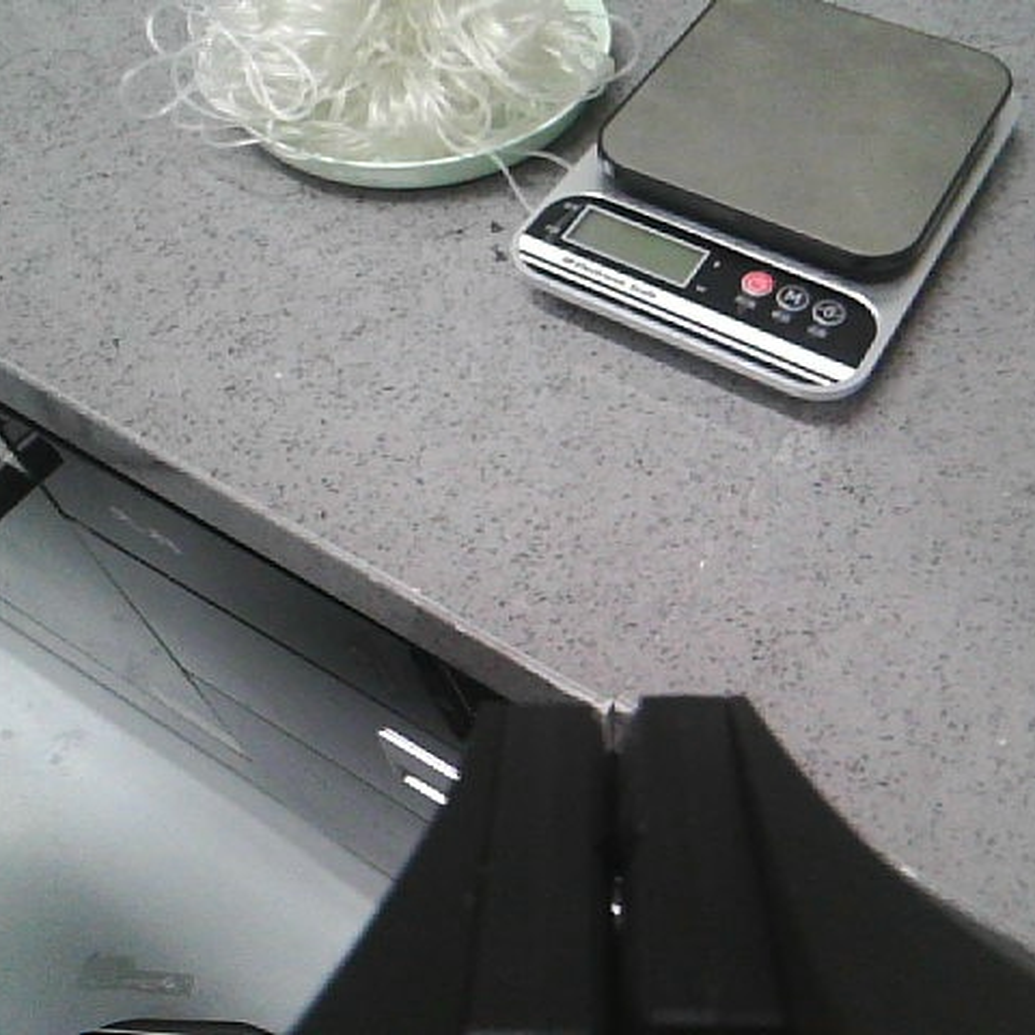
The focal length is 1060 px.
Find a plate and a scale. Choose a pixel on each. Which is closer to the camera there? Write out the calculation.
Plate: at (460, 167), depth ~ 44.8 cm
Scale: at (762, 210), depth ~ 40.3 cm
Depths: 40.3 < 44.8
Answer: scale
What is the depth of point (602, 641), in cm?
34.2
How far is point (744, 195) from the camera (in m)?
0.408
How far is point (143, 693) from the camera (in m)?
1.066
